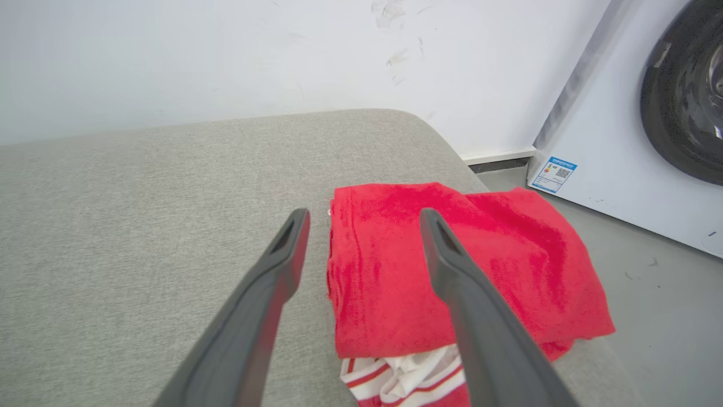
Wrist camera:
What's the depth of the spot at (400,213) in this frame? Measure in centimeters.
Looks like 23.5 centimeters.
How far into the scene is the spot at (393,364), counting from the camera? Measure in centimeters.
It's 16.6 centimeters away.
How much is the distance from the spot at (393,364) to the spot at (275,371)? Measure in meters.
They're about 0.077 meters apart.
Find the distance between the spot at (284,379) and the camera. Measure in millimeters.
It's roughly 174 millimeters from the lens.
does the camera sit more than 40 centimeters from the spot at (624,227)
yes
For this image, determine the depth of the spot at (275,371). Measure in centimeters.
Approximately 17.6 centimeters.
